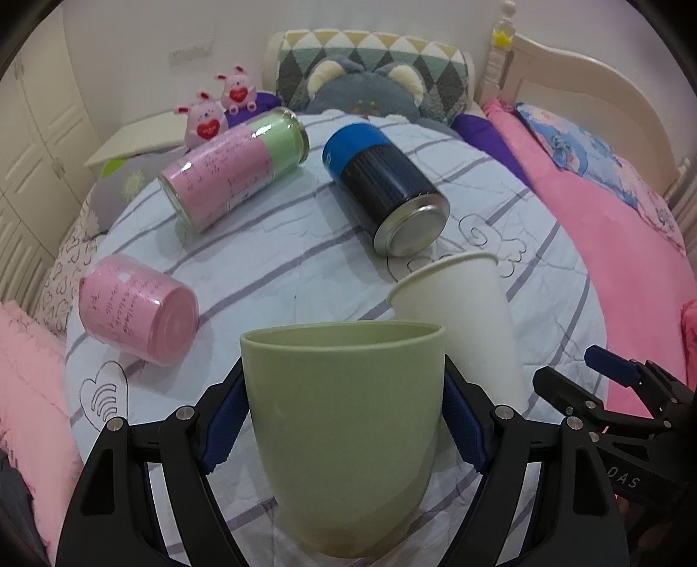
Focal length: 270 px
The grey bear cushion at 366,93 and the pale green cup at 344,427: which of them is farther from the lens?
Looks like the grey bear cushion.
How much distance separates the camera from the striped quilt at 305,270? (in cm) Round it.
The camera is 19cm from the striped quilt at 305,270.
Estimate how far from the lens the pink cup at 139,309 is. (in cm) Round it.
12cm, roughly.
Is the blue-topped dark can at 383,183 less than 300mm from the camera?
yep
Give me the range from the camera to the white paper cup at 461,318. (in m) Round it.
Maybe 0.12m.
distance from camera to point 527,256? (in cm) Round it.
21cm.
